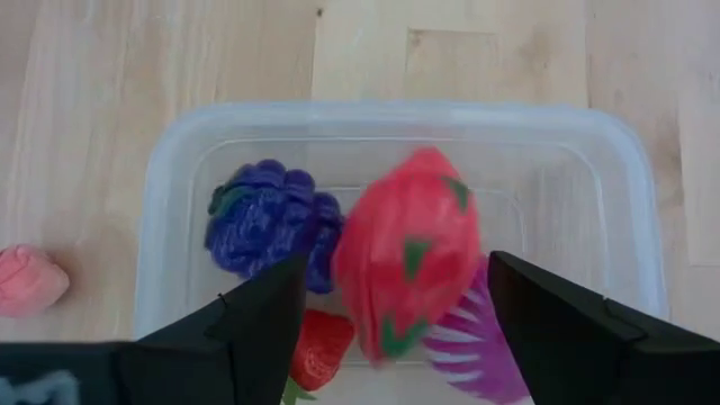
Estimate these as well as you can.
- nearer item, the pink fruit at (28, 279) vs the oval red fruit at (411, 253): the oval red fruit
- which nearer the point at (574, 128) vs the point at (120, 24): the point at (574, 128)
- farther from viewpoint the point at (501, 81) vs the small strawberry at (321, 348): the point at (501, 81)
- range to the point at (207, 59): 7.2 inches
- nearer item, the point at (155, 195) vs the point at (566, 259): the point at (155, 195)
- the point at (61, 231) distance to camera: 6.7 inches
- real distance the point at (155, 195) to the oval red fruit at (411, 253): 3.4 inches
- the small strawberry at (321, 348)–the pink fruit at (28, 279) distance: 4.8 inches
